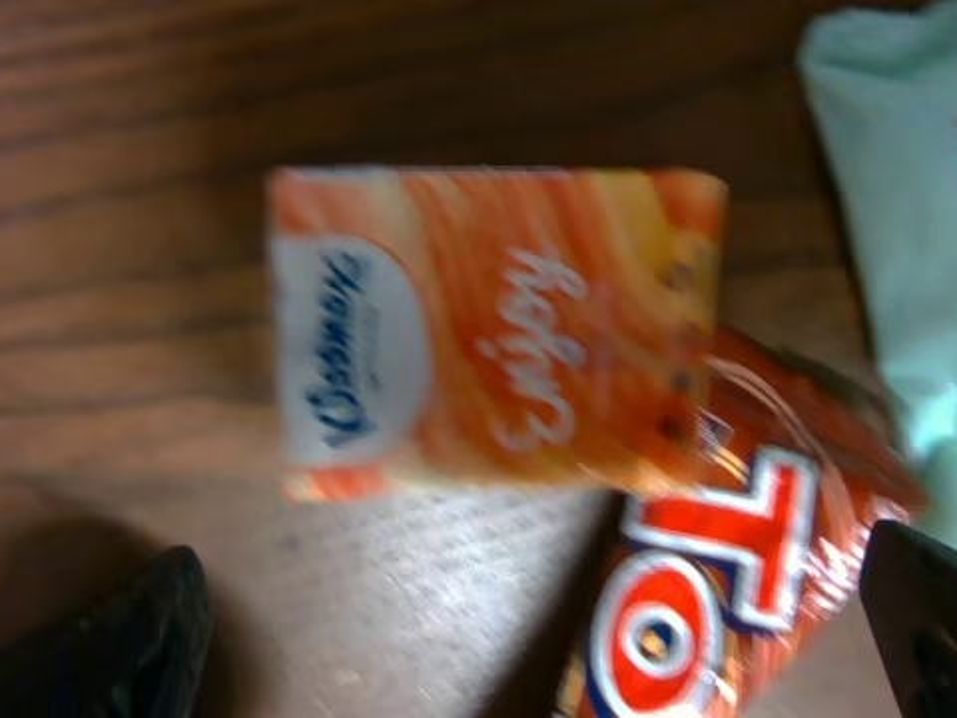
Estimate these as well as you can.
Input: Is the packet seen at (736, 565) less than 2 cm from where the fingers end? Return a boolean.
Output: False
